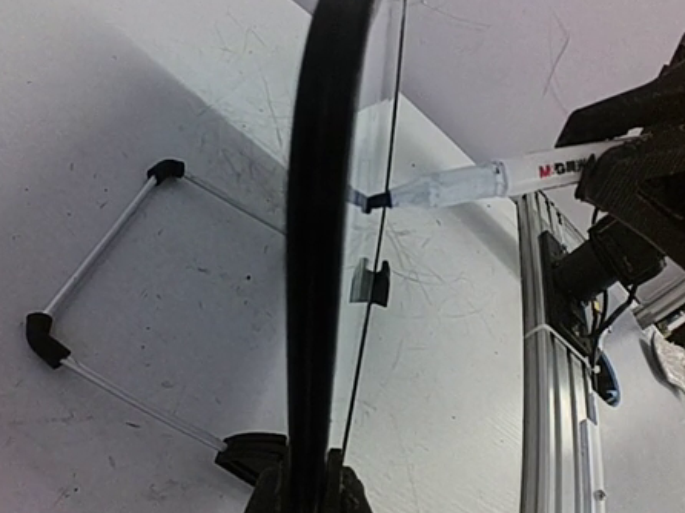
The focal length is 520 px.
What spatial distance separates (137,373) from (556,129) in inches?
25.59

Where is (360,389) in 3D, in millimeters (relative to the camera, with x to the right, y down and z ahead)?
(11, 82, 317)

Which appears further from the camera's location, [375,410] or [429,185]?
[375,410]

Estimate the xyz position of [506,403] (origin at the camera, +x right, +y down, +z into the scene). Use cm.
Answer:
(13.7, 12.3, 41.3)

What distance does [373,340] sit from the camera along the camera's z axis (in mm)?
354

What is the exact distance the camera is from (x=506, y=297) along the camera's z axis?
52.9 cm

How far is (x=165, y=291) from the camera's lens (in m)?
0.262

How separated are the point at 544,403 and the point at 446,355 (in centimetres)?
12.0

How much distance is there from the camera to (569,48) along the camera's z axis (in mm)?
620

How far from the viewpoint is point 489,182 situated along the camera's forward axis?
0.132m

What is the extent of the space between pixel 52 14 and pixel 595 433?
595 mm

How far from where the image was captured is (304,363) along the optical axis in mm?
69

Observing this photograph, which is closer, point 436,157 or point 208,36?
point 208,36

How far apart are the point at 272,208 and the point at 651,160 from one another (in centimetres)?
27.3

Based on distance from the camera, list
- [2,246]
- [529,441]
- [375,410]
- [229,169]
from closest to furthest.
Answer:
[2,246], [375,410], [229,169], [529,441]

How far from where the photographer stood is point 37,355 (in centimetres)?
19.5

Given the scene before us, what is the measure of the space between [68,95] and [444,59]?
52.6cm

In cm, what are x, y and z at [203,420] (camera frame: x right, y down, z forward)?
(-6.5, 7.8, 23.3)

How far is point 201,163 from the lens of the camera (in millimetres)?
340

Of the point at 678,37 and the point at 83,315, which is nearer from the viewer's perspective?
the point at 83,315

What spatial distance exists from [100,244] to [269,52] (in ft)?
1.093

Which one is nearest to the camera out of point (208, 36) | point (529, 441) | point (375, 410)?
point (375, 410)

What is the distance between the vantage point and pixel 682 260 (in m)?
0.150
